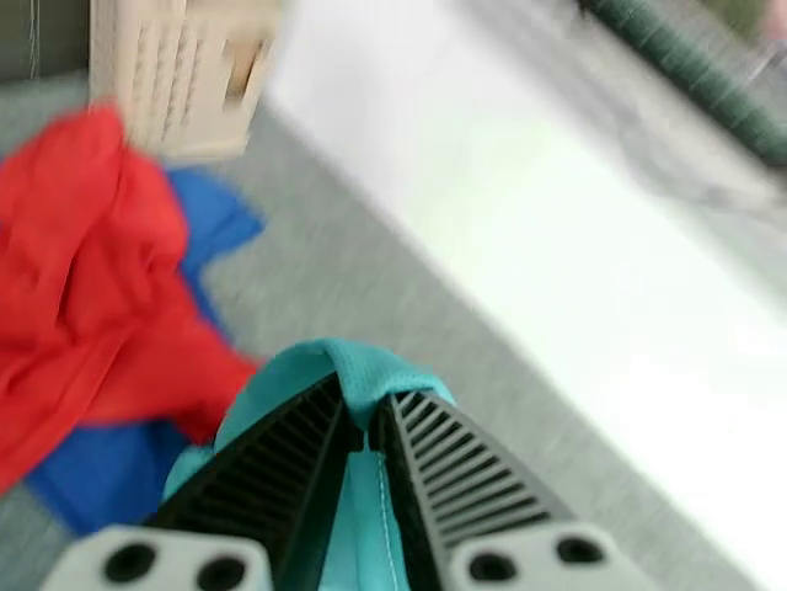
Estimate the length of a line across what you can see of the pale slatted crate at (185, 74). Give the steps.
Physical size ~ 14.2 cm
Edge pixels: (89, 81), (264, 81)
Size in pixels = 264 - 89 = 175 px
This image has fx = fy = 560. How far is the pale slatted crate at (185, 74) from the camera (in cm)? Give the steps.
Depth = focal length * physical size / size in pixels = 560 * 14.2 / 175 = 45.4 cm
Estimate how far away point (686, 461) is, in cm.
54.4
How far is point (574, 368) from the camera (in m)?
0.558
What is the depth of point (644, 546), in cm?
53.7
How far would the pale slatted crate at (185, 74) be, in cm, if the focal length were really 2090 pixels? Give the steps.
Depth = focal length * physical size / size in pixels = 2090 * 14.2 / 175 = 169.6 cm
